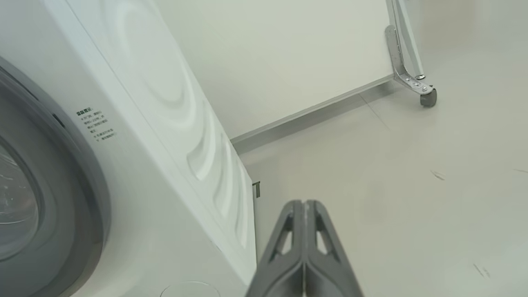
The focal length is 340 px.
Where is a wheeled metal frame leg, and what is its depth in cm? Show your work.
Location: (424, 89)
Edge pixels: (386, 39), (430, 107)
Size in pixels = √((430 - 386)² + (107 - 39)²) = 81 px
Actual size ≈ 24.1 cm
Distance = focal length × actual size / size in pixels = 340 × 24.1 / 81 = 101.2 cm
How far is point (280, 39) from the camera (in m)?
0.965
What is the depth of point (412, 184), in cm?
75.5
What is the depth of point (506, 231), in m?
0.579
